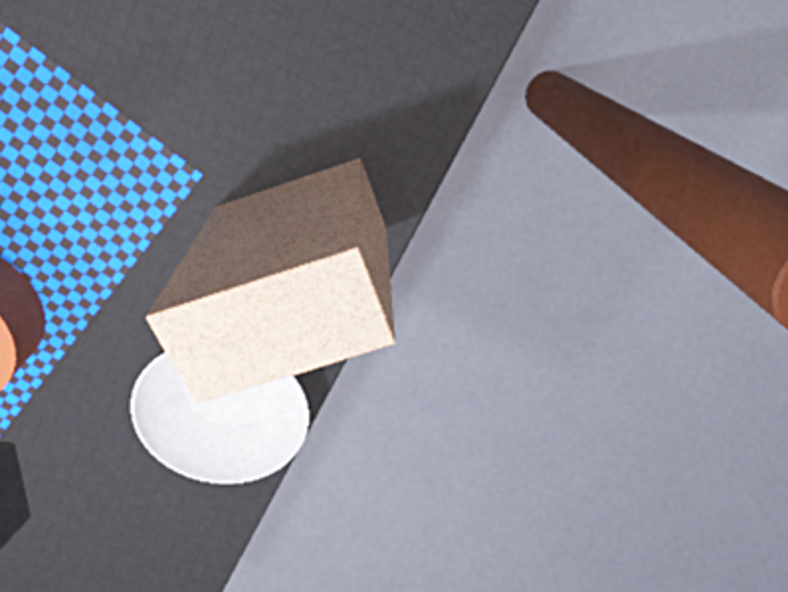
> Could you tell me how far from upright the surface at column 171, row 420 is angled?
42 degrees
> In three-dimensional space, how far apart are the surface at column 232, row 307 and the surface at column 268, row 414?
23.7 cm
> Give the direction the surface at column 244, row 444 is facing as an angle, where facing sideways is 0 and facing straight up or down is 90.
43 degrees
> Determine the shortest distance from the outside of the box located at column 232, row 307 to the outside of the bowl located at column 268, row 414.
3.6 cm
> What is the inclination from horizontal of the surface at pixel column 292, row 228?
90 degrees
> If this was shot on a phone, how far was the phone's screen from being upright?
64 degrees
